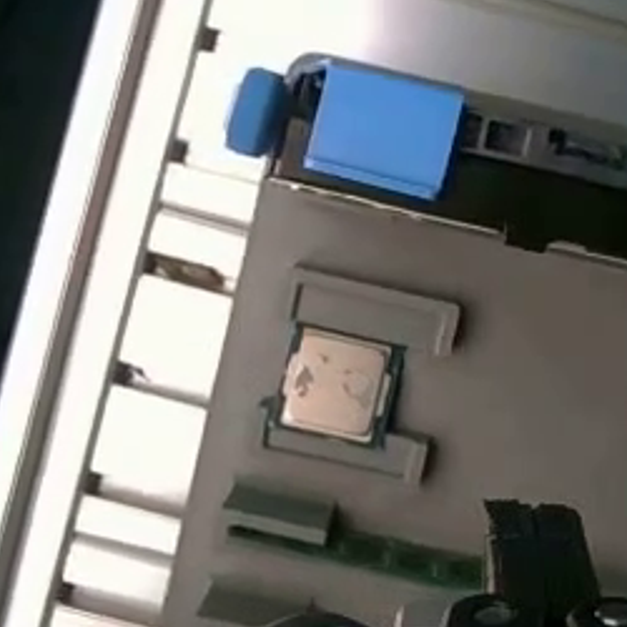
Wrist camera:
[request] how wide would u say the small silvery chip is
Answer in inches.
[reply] about 1.3 inches
